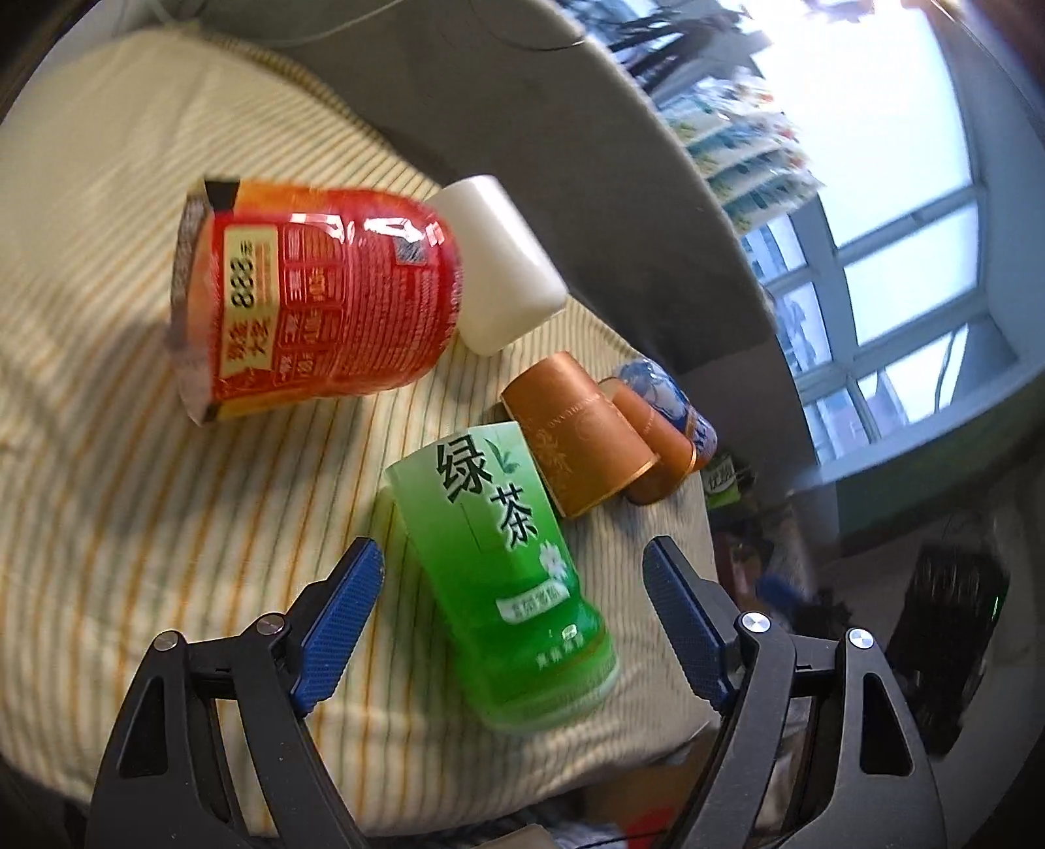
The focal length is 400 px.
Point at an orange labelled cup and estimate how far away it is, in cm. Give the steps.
Pixel: (586, 449)
Edges: (529, 369), (614, 493)
Span in the image = √((614 - 529)² + (493 - 369)²) = 150 px
Physical span ≈ 8.3 cm
Distance from the camera = focal length · physical span / span in the image = 400 · 8.3 / 150 = 22.1 cm
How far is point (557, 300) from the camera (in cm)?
22.0
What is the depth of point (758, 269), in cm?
122.6
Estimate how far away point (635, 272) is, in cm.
44.0
